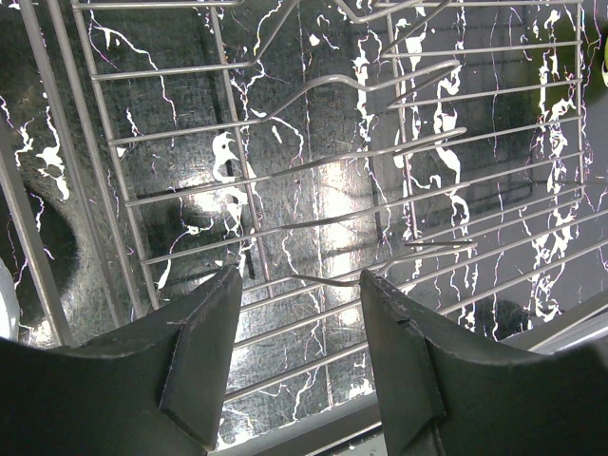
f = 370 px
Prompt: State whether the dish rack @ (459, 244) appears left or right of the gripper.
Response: Right, judging by the image.

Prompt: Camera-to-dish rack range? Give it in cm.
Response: Somewhere near 30.5cm.

